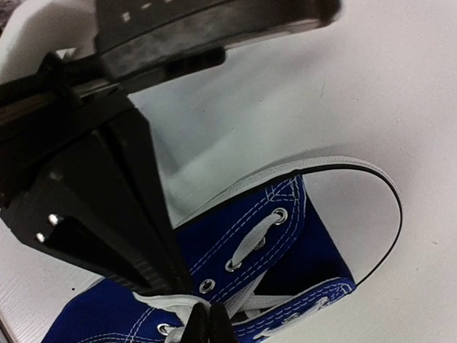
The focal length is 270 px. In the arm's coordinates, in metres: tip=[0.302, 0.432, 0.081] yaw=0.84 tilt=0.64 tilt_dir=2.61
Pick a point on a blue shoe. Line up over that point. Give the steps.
Blue shoe: pixel (261, 255)
Where the gripper would land: (216, 311)
Gap right in the picture ~ 0.019 m
Gap up in the picture ~ 0.017 m
Picture right, in the arm's axes = (cos(yaw), sin(yaw)) = (cos(0.84), sin(0.84)) = (0.667, 0.745)
Picture up, in the arm's axes = (-sin(yaw), cos(yaw)) = (-0.745, 0.667)
Move = gap right * picture right + gap up * picture up = 0.019 * (0.667, 0.745) + 0.017 * (-0.745, 0.667) = (0.000, 0.025) m
Goal = tip + move = (0.302, 0.432) + (0.000, 0.025) = (0.302, 0.457) m
Length of the move = sqrt(0.000**2 + 0.025**2) = 0.025 m
Already lined up (within 0.02 m)? 0.025 >= 0.02, so no
